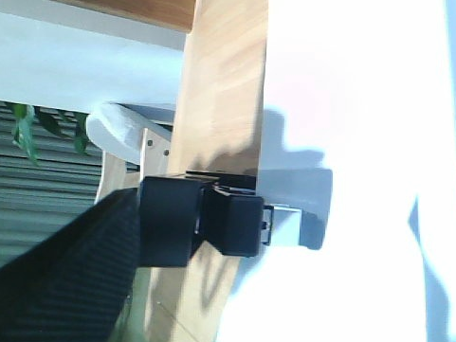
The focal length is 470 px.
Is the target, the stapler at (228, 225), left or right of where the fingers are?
Compared with the jaws, the stapler at (228, 225) is off to the left.
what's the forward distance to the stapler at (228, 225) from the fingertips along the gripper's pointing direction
Depth-wise, along the approach, the stapler at (228, 225) lies in front of the fingers by 1.6 inches.
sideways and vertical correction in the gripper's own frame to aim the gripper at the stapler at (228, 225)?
The alignment correction needed for the stapler at (228, 225) in the gripper's own frame is 0.8 inches to the left and 1.2 inches down.
